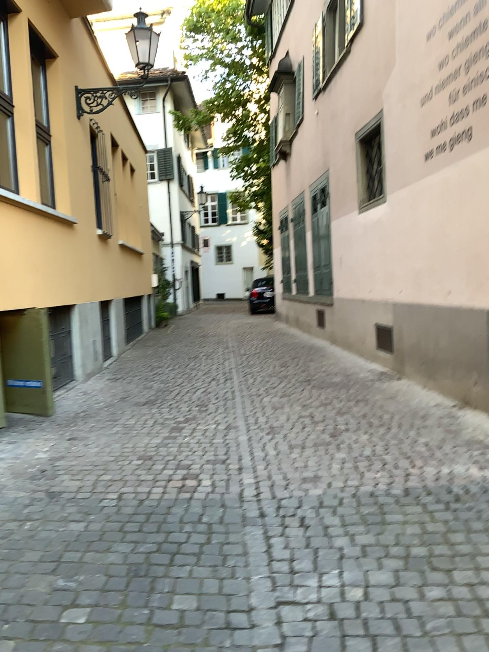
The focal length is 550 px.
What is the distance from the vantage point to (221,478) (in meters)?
3.58

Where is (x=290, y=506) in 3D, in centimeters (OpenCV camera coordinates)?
(27, 108, 313)

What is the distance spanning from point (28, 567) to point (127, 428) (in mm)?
2273

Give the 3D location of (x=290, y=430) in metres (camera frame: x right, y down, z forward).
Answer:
(0.39, 0.92, 4.52)

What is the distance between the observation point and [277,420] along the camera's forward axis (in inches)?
189

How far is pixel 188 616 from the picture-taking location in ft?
7.04

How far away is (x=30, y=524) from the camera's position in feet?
9.52

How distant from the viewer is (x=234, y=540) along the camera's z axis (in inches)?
109

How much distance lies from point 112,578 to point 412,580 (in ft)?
4.25

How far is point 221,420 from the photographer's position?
4906mm

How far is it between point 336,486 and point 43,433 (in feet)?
8.30

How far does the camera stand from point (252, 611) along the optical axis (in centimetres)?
218

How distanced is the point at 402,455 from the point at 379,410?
110cm

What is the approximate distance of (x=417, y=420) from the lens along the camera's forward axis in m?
4.53

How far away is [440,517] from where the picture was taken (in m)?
2.87

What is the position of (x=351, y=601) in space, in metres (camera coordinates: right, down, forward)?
(0.44, 1.14, 2.20)

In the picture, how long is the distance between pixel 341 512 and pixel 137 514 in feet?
3.72
